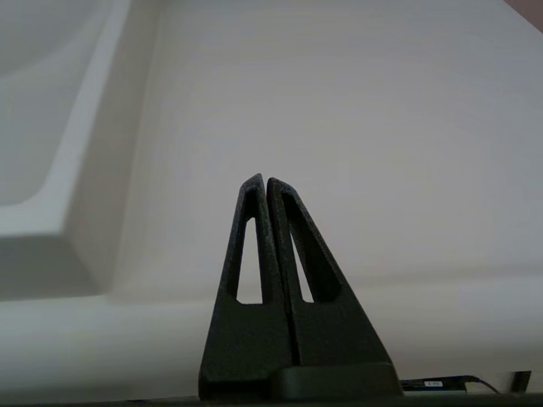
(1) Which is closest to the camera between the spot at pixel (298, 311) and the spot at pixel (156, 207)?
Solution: spot at pixel (298, 311)
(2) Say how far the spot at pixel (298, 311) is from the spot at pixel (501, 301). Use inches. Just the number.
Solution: 7.0
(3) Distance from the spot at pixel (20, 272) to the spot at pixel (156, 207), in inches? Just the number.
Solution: 3.7
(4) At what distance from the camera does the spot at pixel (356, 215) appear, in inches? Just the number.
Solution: 9.7
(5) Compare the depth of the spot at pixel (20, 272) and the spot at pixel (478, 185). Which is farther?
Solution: spot at pixel (478, 185)
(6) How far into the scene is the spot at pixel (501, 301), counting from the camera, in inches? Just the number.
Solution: 8.0
